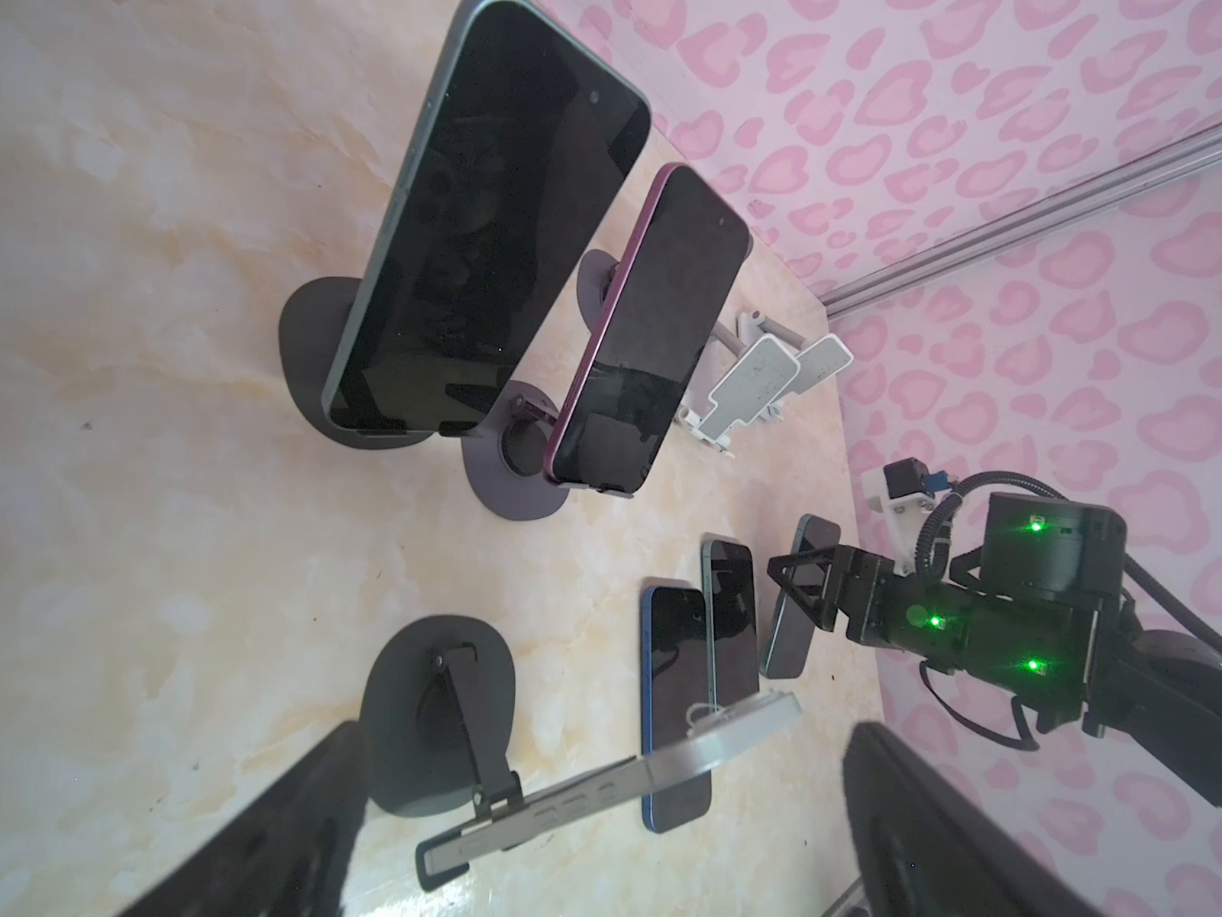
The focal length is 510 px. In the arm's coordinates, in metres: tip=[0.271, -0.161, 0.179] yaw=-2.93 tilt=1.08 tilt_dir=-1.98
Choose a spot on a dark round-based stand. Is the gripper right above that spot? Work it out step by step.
Dark round-based stand: at (418, 759)
Going straight down, the gripper lands at: (282, 701)
Error right in the image ≈ 0.061 m
Error up in the image ≈ -0.026 m
Image right, in the arm's axes = (cos(yaw), sin(yaw)) = (cos(-2.93), sin(-2.93)) = (-0.978, -0.210)
Image up, in the arm's axes = (-sin(yaw), cos(yaw)) = (0.210, -0.978)
Move = error right · image right + error up · image up = 0.061 · (-0.978, -0.210) + (-0.026) · (0.210, -0.978) = (-0.065, 0.013) m
New position = tip + move = (0.271, -0.161) + (-0.065, 0.013) = (0.206, -0.148) m
Length of the move = √((-0.065)² + 0.013²) = 0.066 m
Lined up (within 0.02 m)? 0.066 ≥ 0.02, so no
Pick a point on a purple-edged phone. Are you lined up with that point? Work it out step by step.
Purple-edged phone: at (683, 259)
Going straight down, the gripper lands at: (282, 701)
Error right in the image ≈ 0.097 m
Error up in the image ≈ 0.180 m
Image right, in the arm's axes = (cos(yaw), sin(yaw)) = (cos(-2.93), sin(-2.93)) = (-0.978, -0.210)
Image up, in the arm's axes = (-sin(yaw), cos(yaw)) = (0.210, -0.978)
Move = error right · image right + error up · image up = 0.097 · (-0.978, -0.210) + 0.180 · (0.210, -0.978) = (-0.057, -0.196) m
New position = tip + move = (0.271, -0.161) + (-0.057, -0.196) = (0.214, -0.357) m
Length of the move = √((-0.057)² + (-0.196)²) = 0.204 m
Lined up (within 0.02 m)? 0.204 ≥ 0.02, so no
